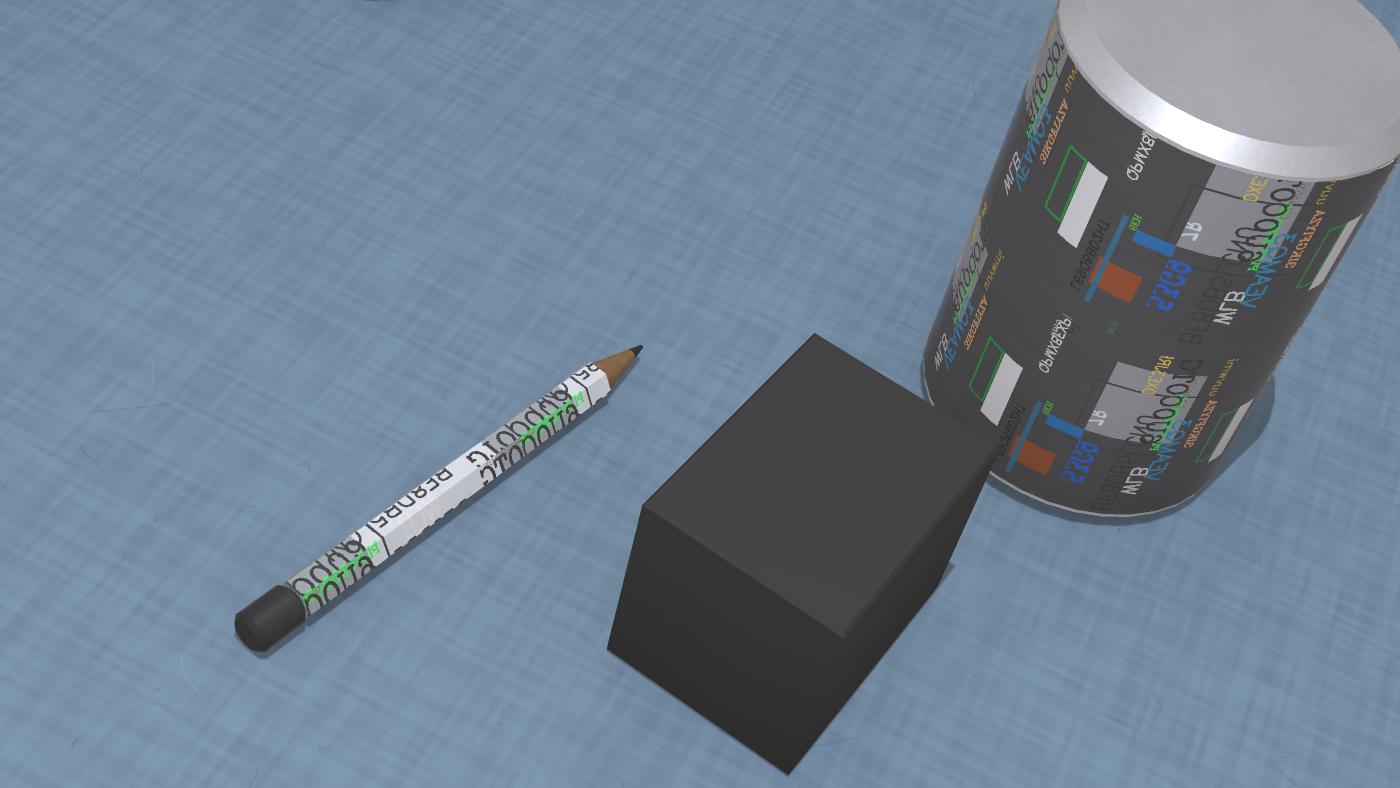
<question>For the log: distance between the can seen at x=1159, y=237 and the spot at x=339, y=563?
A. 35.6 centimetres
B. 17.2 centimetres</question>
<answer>B</answer>
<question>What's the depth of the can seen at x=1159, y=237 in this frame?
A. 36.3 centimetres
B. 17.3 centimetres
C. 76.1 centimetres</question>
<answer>A</answer>
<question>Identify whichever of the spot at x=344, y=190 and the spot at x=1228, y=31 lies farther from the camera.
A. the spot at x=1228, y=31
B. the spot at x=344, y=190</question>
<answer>B</answer>
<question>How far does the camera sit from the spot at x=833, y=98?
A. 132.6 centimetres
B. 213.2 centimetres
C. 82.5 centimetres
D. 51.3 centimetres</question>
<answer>D</answer>
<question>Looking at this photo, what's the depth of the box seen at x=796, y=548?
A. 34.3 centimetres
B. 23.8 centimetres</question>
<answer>A</answer>
